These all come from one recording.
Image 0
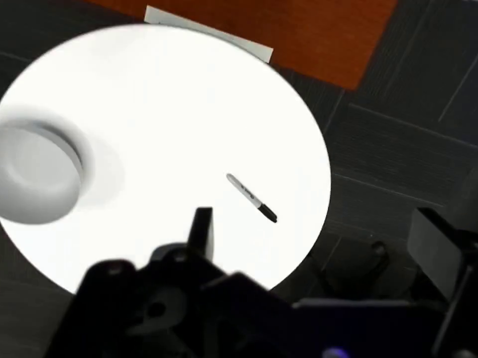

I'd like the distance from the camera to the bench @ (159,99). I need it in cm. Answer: Approximately 58.1 cm
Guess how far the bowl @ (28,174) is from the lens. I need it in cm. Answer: Approximately 59.3 cm
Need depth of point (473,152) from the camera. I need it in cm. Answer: Approximately 144.9 cm
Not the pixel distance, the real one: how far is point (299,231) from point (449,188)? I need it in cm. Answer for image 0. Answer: Approximately 110.5 cm
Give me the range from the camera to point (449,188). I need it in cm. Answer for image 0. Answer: Approximately 152.4 cm
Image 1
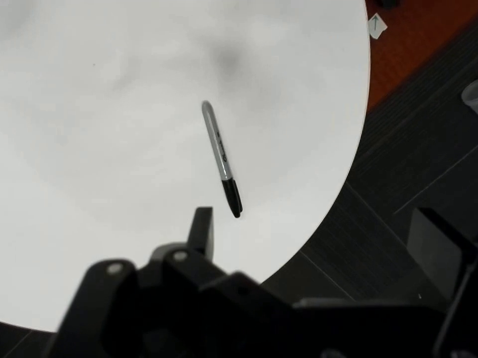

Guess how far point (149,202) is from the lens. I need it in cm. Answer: Approximately 42.5 cm
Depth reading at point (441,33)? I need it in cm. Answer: Approximately 100.5 cm
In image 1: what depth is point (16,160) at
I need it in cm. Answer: Approximately 39.4 cm
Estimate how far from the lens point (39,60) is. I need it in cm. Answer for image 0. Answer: Approximately 51.2 cm
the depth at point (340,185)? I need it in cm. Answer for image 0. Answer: Approximately 148.3 cm
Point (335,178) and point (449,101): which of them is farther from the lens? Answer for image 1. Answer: Point (449,101)
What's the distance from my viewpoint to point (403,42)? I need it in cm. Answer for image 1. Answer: Approximately 100.7 cm
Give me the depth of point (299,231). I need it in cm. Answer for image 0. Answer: Approximately 72.4 cm
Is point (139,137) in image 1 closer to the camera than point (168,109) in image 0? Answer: Yes
